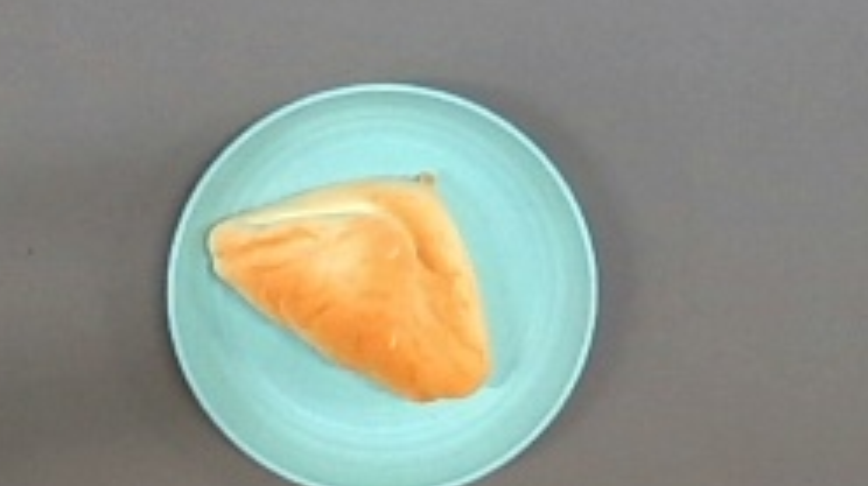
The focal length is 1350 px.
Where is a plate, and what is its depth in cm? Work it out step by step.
Position in the image: (316, 424)
Edge pixels: (169, 291), (596, 291)
Span in the image = 596 - 169 = 427 px
Physical span ≈ 20.0 cm
Distance from the camera = focal length * physical span / span in the image = 1350 * 20.0 / 427 = 63.2 cm
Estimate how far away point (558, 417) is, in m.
0.65
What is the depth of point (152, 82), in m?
0.63
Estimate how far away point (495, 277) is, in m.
0.64
